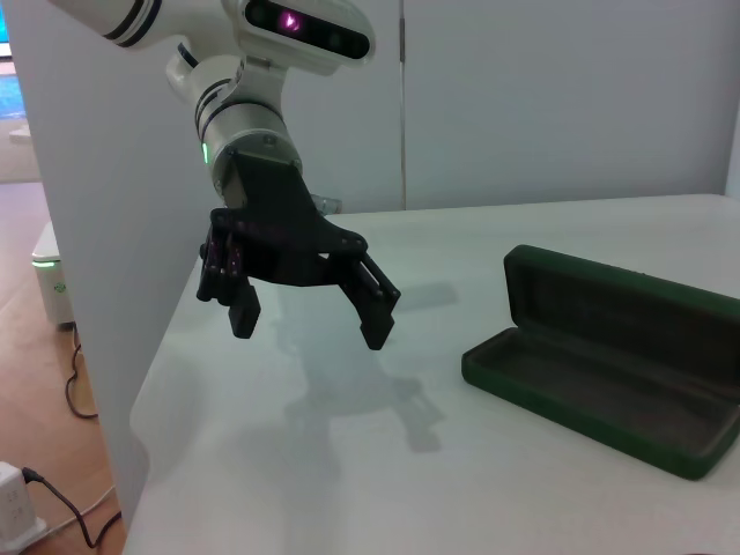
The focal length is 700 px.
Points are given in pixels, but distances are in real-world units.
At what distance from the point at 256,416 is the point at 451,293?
0.22m

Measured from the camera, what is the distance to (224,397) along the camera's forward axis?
45.6cm

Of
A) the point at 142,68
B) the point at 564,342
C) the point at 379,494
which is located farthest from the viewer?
the point at 142,68

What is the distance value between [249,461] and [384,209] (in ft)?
1.49

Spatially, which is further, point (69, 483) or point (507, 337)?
point (69, 483)

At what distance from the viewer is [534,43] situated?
74.8cm

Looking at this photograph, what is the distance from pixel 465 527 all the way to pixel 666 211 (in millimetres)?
558

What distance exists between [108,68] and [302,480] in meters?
0.50

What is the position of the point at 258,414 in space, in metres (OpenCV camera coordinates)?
(-0.075, 0.085, 0.439)

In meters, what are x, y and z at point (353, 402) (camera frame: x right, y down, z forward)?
(-0.016, 0.080, 0.451)

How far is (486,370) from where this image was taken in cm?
46.3

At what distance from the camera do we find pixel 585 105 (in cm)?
78.9

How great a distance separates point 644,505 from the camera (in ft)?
1.21

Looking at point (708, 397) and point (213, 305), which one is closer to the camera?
point (708, 397)

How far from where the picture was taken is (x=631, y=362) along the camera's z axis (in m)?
0.48

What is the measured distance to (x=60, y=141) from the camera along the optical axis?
0.72m

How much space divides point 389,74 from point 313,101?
8.4 centimetres

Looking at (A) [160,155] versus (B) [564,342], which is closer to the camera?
(B) [564,342]

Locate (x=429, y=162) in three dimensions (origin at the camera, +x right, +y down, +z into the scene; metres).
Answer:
(0.058, -0.132, 0.790)

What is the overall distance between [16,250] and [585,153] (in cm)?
260.6

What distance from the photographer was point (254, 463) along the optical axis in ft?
1.30

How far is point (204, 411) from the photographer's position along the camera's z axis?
0.44m

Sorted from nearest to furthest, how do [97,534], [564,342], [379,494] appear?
[379,494], [564,342], [97,534]
